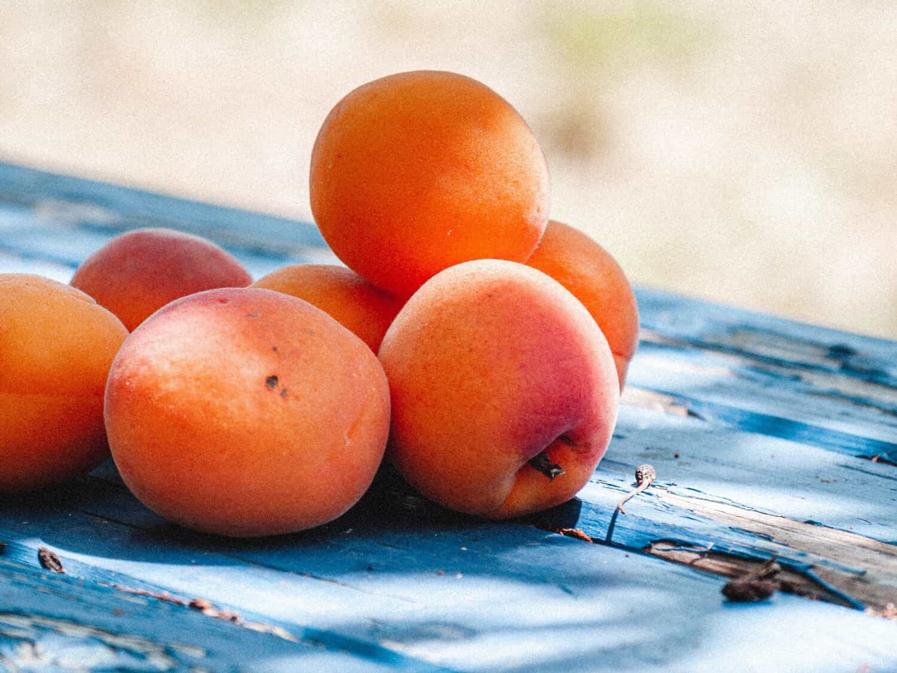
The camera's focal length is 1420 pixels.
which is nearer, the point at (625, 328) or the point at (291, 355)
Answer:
The point at (291, 355).
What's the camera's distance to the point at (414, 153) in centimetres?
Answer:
28.6 centimetres.
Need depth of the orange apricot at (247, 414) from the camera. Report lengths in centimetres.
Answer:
24.3 centimetres.
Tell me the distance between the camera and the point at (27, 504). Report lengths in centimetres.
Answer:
27.1 centimetres.
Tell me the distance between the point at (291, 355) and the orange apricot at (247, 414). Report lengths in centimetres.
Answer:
1.4 centimetres.
